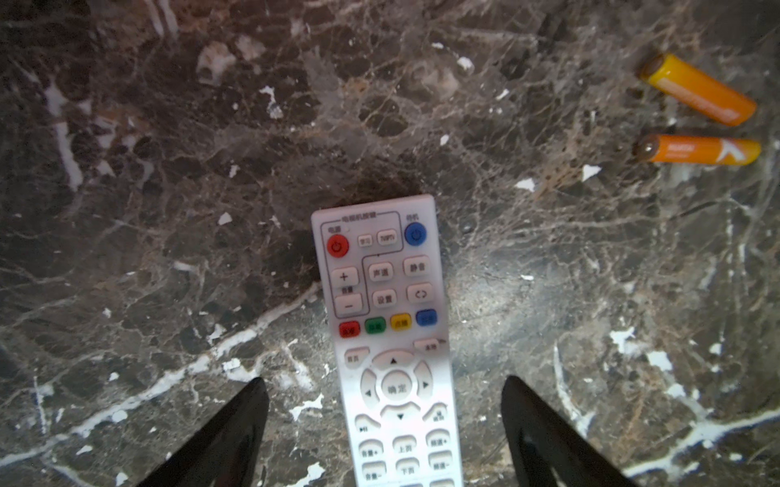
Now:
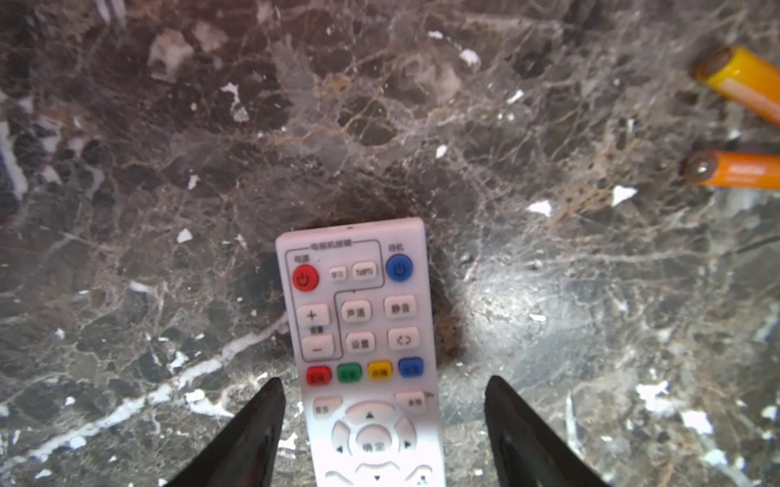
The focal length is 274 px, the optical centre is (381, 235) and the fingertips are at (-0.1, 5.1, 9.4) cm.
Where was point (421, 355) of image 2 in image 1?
[435, 307]
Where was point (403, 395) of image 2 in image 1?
[420, 342]
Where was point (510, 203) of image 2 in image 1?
[501, 181]
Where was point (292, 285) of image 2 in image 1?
[327, 252]
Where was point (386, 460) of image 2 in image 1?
[407, 400]
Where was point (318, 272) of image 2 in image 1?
[348, 240]
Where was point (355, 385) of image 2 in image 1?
[381, 335]
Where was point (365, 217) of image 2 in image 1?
[382, 197]
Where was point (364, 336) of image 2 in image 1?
[387, 292]
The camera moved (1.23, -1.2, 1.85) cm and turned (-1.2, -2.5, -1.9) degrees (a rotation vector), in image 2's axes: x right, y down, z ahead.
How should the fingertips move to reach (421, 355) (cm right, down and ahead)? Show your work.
In image 1: (435, 307)
Lens distortion: small
Corrected for the turn = (435, 307) rotated by (1.2, 2.5, 1.9) degrees = (445, 303)
Shift in y = 303 − 355 = -52 px
Pixels from centre = 303 − 235 = 68 px
Depth = (focal length × move down − pixels from centre × move ahead) ÷ shift = (274 × (-1.2) − 68 × 1.85) ÷ (-52) = (-328.8 − 125.8) ÷ (-52) = -454.6 ÷ (-52) = 8.7 cm
Right of the camera ≈ 1.3 cm
Down from the camera ≈ 3.6 cm
From the fingertips = (right, down, depth) − fingertips = (1.3, 3.6, 8.7) − (-0.1, 5.1, 9.4) = (1.4, -1.5, -0.7) cm
Between the fingers? maybe
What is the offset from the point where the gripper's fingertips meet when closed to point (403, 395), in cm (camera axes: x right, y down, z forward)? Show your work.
In image 1: (420, 342)
Lens distortion: small
Corrected for the turn = (420, 342) rotated by (1.2, 2.5, 1.9) degrees = (428, 338)
Shift in y = 338 − 395 = -57 px
Pixels from centre = 338 − 235 = 103 px
Depth = (focal length × move down − pixels from centre × move ahead) ÷ shift = (274 × (-1.2) − 103 × 1.85) ÷ (-57) = (-328.8 − 190.55) ÷ (-57) = -519.35 ÷ (-57) = 9.1 cm
Right of the camera ≈ 0.7 cm
Down from the camera ≈ 5.0 cm
From the fingertips = (right, down, depth) − fingertips = (0.7, 5.0, 9.1) − (-0.1, 5.1, 9.4) = (0.8, -0.1, -0.3) cm
Between the fingers? yes
